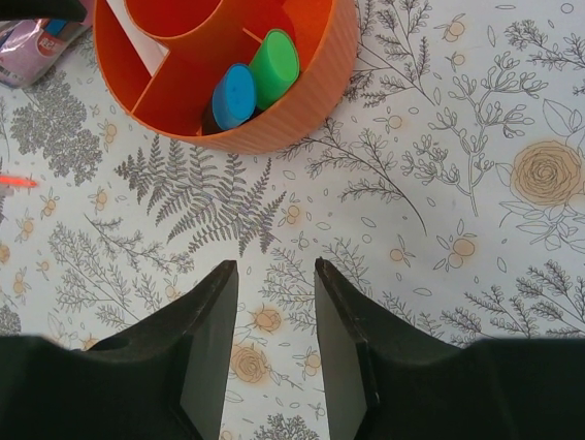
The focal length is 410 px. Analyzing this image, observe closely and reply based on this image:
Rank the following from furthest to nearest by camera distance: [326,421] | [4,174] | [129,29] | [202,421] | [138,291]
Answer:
[4,174] → [138,291] → [326,421] → [129,29] → [202,421]

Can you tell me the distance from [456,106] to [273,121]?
0.421 feet

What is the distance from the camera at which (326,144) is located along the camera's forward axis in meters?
0.291

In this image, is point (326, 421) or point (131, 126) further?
point (131, 126)

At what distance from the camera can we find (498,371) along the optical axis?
0.033 metres

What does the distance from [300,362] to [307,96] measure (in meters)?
0.190

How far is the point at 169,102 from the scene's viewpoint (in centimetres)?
24.2

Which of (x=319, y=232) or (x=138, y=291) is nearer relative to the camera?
(x=319, y=232)

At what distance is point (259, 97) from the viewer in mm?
198

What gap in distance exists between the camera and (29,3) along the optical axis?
0.277 metres

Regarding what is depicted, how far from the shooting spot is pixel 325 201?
29.2 centimetres

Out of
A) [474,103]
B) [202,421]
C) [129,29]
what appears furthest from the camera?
[474,103]

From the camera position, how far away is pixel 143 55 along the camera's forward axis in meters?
0.249

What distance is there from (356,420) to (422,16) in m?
0.273

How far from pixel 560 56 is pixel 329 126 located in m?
0.146

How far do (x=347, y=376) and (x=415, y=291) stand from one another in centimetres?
20.7

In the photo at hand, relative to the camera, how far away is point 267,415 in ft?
1.006

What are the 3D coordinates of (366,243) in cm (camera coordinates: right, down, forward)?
(5.1, 1.6, 28.3)

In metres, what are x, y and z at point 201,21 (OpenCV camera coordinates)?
(-0.051, -0.112, 0.225)

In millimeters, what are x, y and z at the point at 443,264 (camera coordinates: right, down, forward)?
(98, 29, 268)

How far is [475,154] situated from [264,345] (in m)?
0.199

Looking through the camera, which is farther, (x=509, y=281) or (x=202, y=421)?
(x=509, y=281)

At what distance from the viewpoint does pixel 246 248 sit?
311mm
